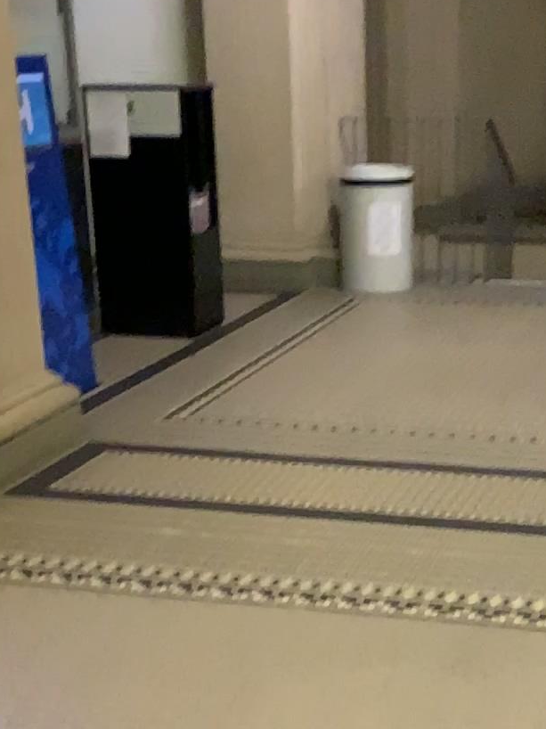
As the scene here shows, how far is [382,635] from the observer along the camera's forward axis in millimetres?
3614

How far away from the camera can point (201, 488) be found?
479 centimetres

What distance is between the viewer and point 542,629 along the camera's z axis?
3.63 metres

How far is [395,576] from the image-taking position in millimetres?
3990

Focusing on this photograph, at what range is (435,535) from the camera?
4314 millimetres
